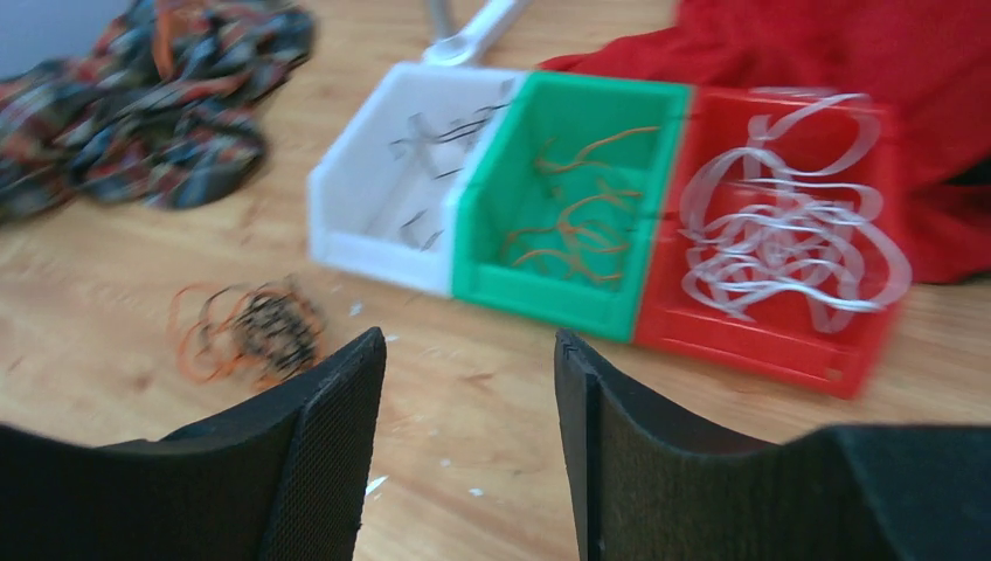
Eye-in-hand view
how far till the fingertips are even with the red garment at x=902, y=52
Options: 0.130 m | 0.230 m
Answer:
0.230 m
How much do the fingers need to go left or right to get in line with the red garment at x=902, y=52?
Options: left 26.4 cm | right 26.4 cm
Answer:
right 26.4 cm
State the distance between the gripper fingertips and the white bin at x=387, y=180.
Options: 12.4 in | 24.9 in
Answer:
12.4 in
